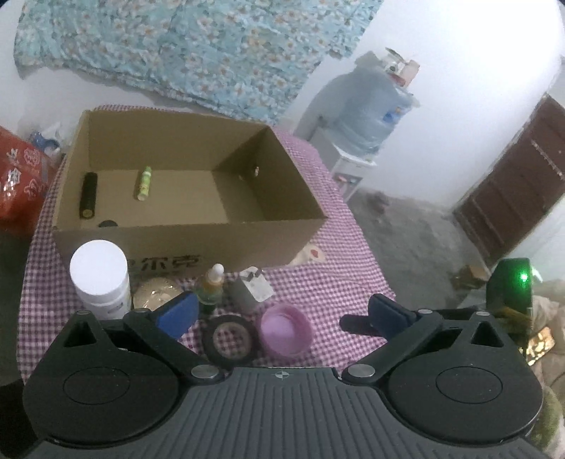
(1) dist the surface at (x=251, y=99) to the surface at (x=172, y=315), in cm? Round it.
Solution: The distance is about 108 centimetres.
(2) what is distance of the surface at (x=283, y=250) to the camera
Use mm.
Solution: 344 millimetres, roughly.
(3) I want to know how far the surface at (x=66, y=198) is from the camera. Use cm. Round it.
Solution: It's roughly 18 centimetres from the lens.
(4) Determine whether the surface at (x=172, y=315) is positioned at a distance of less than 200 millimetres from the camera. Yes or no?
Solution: Yes.
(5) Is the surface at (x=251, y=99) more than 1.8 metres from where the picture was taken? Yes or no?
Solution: No.
